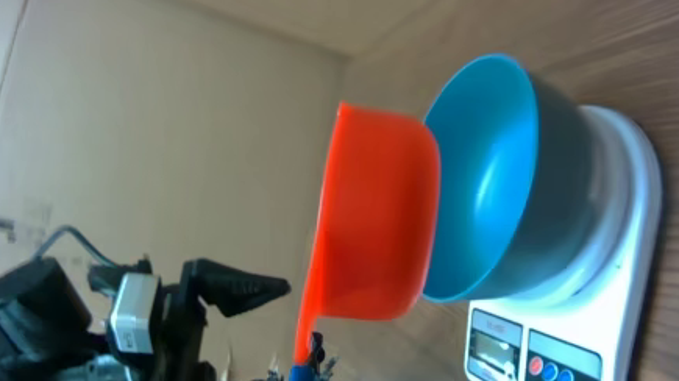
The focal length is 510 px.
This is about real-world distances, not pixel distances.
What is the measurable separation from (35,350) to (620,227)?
407mm

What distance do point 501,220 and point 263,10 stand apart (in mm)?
693

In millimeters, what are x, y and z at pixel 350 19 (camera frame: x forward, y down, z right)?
(892, -293, 17)

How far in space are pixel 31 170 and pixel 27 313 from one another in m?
0.725

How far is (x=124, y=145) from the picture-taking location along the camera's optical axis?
1.000 meters

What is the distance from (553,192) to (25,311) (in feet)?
1.166

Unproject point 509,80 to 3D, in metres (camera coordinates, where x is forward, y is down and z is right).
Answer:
(0.362, -0.076, 0.117)

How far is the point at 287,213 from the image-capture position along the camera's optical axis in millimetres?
1129

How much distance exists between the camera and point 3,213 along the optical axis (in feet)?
3.098

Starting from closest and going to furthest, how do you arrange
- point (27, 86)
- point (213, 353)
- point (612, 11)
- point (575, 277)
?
point (575, 277) < point (612, 11) < point (27, 86) < point (213, 353)

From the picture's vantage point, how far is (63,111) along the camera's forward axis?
95.7 cm

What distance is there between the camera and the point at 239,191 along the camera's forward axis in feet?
3.565

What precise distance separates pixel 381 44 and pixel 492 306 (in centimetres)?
62.7

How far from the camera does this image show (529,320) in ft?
1.187

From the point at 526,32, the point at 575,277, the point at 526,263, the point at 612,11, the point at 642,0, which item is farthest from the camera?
the point at 526,32

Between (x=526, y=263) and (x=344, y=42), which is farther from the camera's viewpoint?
(x=344, y=42)

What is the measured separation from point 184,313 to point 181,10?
775 millimetres

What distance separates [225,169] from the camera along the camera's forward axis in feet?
3.516

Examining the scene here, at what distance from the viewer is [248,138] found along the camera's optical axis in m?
1.077

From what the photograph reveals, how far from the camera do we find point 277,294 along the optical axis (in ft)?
1.377

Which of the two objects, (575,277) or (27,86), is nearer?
(575,277)

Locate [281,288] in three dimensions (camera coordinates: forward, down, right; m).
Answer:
(0.415, 0.081, -0.048)

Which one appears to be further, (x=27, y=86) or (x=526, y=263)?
(x=27, y=86)
